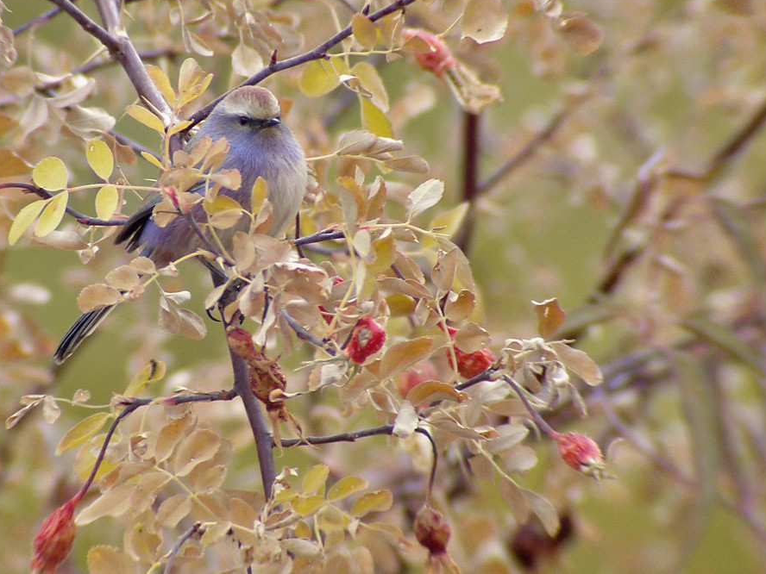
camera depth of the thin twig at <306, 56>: 12.2 inches
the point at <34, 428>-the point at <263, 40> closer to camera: the point at <263, 40>
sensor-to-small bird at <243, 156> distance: 15.4 inches
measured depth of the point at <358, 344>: 11.5 inches
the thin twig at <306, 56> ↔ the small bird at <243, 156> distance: 3.3 inches
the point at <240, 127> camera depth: 15.6 inches
